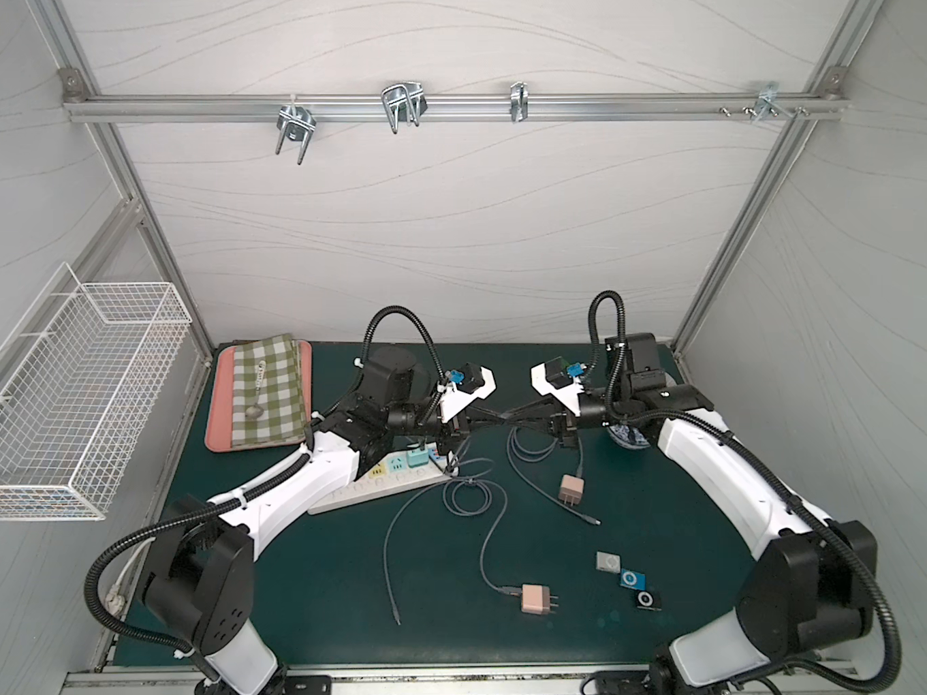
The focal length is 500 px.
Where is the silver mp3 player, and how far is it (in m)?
(605, 561), 0.890 m
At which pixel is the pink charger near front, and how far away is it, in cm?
(536, 599), 82.8 cm
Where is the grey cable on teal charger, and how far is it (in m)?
(387, 584), 0.874 m
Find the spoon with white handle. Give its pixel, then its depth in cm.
(256, 412), 109.1 cm
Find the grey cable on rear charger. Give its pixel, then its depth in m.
(510, 434), 1.060 m
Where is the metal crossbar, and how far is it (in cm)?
(87, 108), 79.0 cm
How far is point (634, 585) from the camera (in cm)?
86.3
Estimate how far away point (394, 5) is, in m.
0.735
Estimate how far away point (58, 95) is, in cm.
77.3
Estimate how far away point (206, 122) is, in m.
0.840
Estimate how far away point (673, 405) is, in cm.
60.2
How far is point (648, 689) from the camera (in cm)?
74.5
